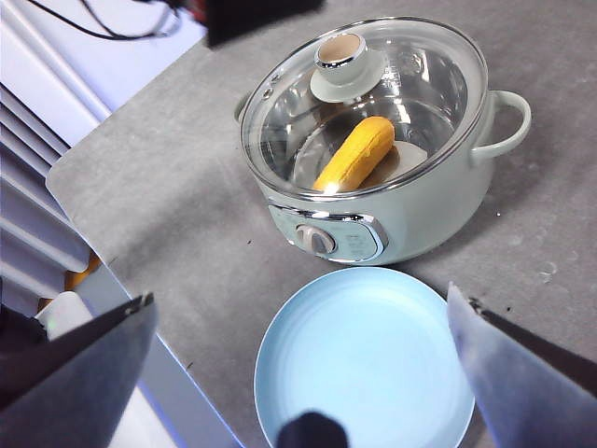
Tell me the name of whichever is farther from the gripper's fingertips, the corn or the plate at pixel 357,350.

the corn

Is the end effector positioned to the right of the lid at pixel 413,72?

no

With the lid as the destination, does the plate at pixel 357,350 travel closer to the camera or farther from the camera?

farther

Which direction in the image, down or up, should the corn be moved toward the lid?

up

